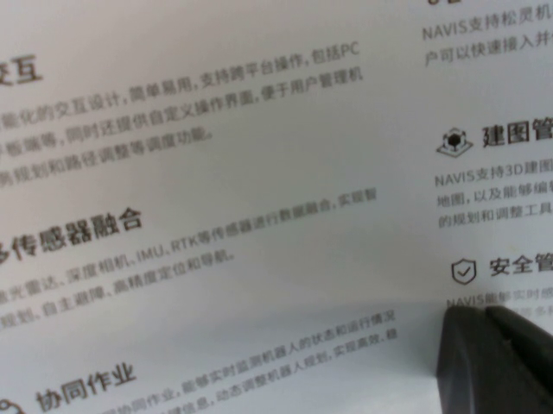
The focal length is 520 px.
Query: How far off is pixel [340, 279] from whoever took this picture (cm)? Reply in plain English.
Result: Depth: 10.4 cm.
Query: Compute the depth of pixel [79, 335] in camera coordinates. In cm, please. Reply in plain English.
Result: 9.6 cm.
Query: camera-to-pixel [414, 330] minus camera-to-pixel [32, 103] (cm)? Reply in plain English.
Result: 2.6 cm behind.
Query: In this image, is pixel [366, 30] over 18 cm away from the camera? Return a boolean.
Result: false
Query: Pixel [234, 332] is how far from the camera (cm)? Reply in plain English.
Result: Maybe 10.2 cm.
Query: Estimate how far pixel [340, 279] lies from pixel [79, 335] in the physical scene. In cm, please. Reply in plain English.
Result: I get 5.0 cm.
